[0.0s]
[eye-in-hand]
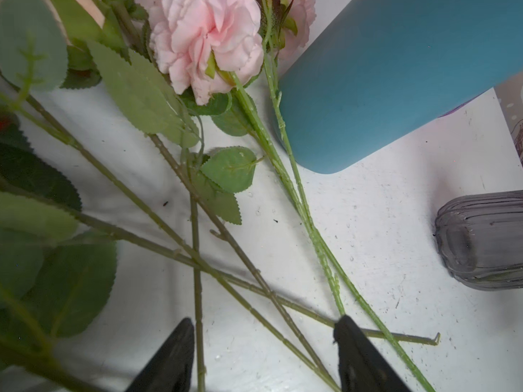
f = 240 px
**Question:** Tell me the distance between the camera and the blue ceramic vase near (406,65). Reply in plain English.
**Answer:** Around 0.122 meters.

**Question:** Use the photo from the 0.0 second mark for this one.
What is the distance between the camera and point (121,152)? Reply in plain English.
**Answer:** Roughly 0.155 meters.

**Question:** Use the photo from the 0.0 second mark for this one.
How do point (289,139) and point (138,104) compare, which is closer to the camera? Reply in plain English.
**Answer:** Point (138,104) is closer to the camera.

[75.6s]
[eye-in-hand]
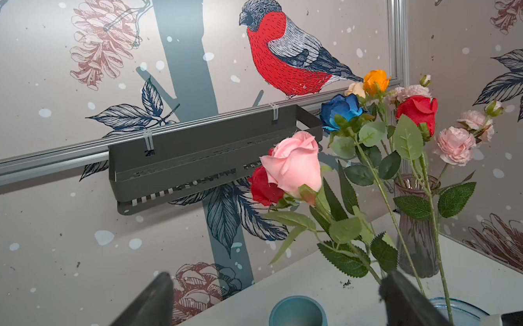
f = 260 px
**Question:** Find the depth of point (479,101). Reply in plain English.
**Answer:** I'd say 0.613 meters.

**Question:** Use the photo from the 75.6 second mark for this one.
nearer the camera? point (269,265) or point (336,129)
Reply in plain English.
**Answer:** Point (336,129) is closer to the camera.

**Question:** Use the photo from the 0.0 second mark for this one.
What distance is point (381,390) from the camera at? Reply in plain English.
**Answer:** It's roughly 0.062 meters from the lens.

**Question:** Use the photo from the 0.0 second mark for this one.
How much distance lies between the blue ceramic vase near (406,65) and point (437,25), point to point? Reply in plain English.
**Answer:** About 0.019 meters, straight-line.

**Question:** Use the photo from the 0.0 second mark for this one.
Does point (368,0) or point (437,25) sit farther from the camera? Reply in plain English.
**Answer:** Probably point (368,0).

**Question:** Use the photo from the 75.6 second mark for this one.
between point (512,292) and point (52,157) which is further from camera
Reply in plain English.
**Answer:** Point (512,292) is more distant.

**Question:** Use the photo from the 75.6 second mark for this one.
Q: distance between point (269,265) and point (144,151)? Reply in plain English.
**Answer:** roughly 0.452 meters

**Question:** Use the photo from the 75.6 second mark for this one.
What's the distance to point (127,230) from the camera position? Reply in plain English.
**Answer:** 0.598 meters.

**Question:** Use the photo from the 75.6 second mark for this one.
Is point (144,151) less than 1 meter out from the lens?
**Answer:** Yes.

